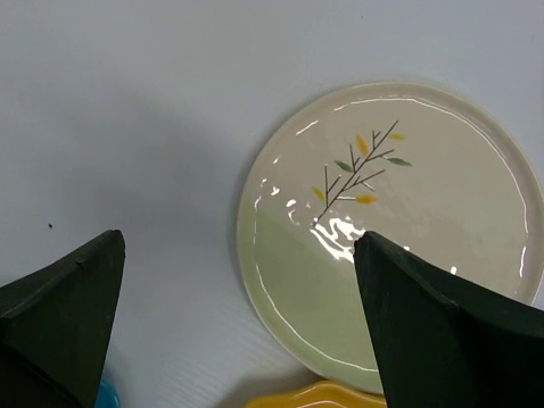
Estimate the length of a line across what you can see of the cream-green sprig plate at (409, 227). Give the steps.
Physical size ≈ 21.2 cm
Opposite edges: (252, 305), (515, 145)
Apparent size = √((515 - 252)² + (305 - 145)²) = 308 px
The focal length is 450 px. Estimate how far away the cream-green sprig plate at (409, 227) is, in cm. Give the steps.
Distance from the camera = focal length × physical size / apparent size = 450 × 21.2 / 308 = 31.0 cm
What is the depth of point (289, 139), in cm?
30.9
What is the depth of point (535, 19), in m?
0.320
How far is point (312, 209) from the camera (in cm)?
30.8
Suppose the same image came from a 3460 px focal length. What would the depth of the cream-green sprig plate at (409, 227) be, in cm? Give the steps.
Distance from the camera = focal length × physical size / apparent size = 3460 × 21.2 / 308 = 238.2 cm
